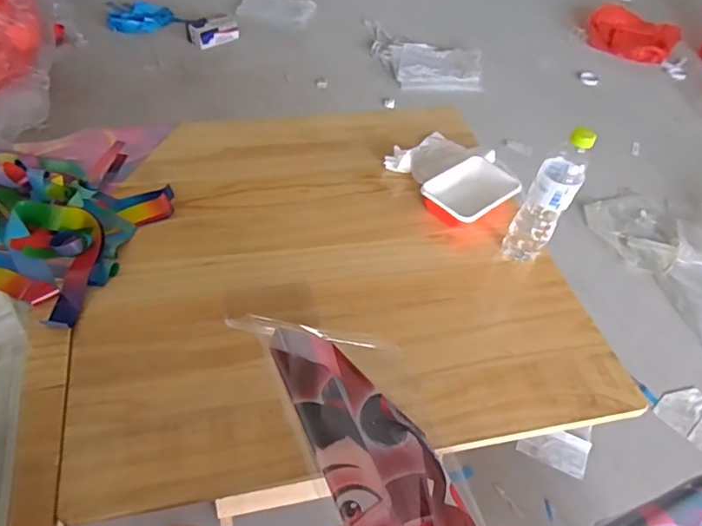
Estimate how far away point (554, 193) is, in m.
0.769
